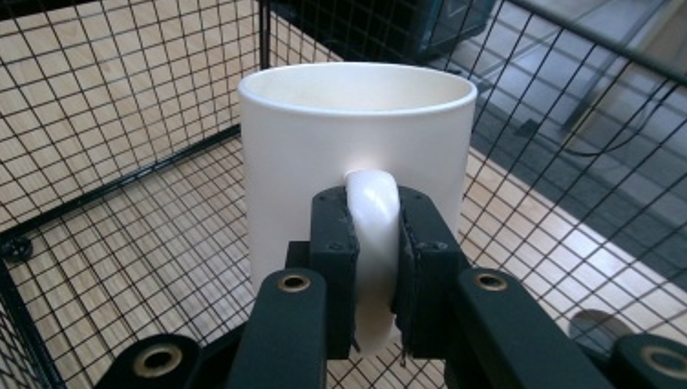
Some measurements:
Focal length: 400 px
As far as I can tell, the spot at <519, 194> is 31.8 cm from the camera.
The distance from the camera to the spot at <110, 333> is 20.4 cm.
From the camera's viewpoint, the farther of the spot at <17, 231> and the spot at <554, 178> is the spot at <554, 178>.
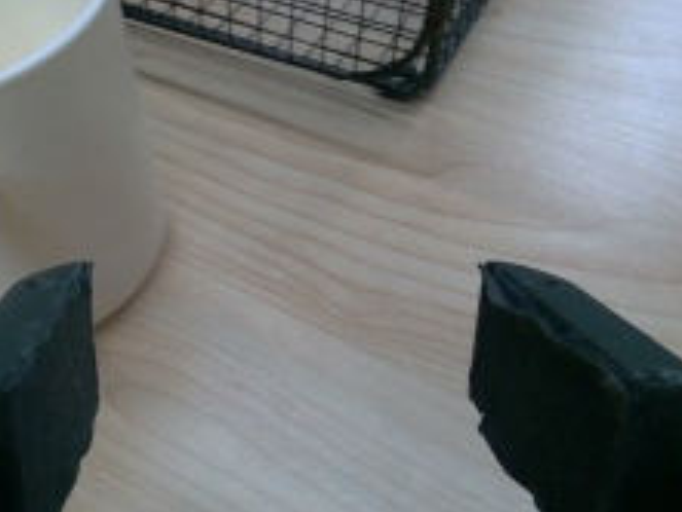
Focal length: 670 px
As far as I can tell, the spot at <158, 470> is 16.5 cm from the camera.
The distance from the camera to the spot at <516, 353> is 9.1 cm.
From the camera's viewpoint, the farther of the spot at <553, 35> and the spot at <578, 242> is the spot at <553, 35>.
